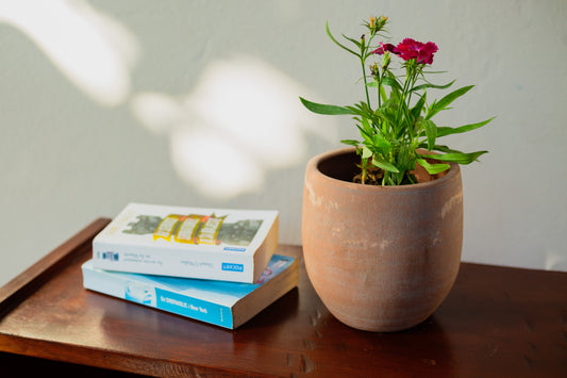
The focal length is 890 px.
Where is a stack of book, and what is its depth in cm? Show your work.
Pixel: (193, 261)
Opposite edges: (93, 252), (297, 269)
Size in the image = sqrt((297 - 93)**2 + (269 - 252)**2) = 205 px
Actual size ~ 22.0 cm
Depth = focal length * actual size / size in the image = 890 * 22.0 / 205 = 95.5 cm
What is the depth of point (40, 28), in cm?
117.9
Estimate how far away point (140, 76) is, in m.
1.16
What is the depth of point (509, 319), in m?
0.91
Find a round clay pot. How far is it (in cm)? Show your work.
Pixel: (381, 244)
Opposite edges: (309, 163), (438, 306)
Size in the image = sqrt((438 - 309)**2 + (306 - 163)**2) = 193 px
Actual size ~ 18.4 cm
Depth = focal length * actual size / size in the image = 890 * 18.4 / 193 = 84.8 cm
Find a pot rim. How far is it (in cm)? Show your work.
Pixel: (376, 187)
Opposite edges: (307, 166), (460, 175)
Size in the image = sqrt((460 - 307)**2 + (175 - 166)**2) = 153 px
Actual size ~ 14.8 cm
Depth = focal length * actual size / size in the image = 890 * 14.8 / 153 = 86.1 cm
